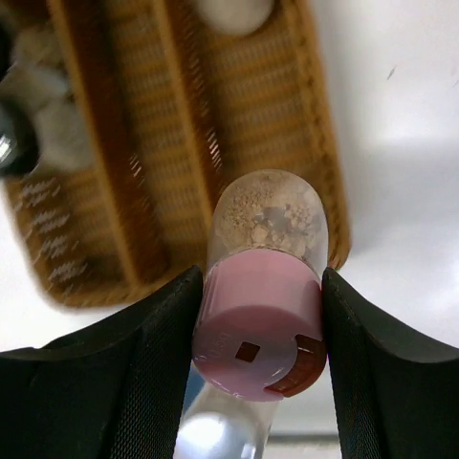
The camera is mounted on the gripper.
estimated 3D distance, the pink-lidded bottle near [258, 337] to the wicker tray near [192, 107]: 223 mm.
the pink-lidded bottle near [258, 337] est. width: 40 mm.
the wicker tray near [192, 107] depth estimate: 292 mm.
the pink-lidded bottle near [258, 337] z distance from camera: 120 mm.
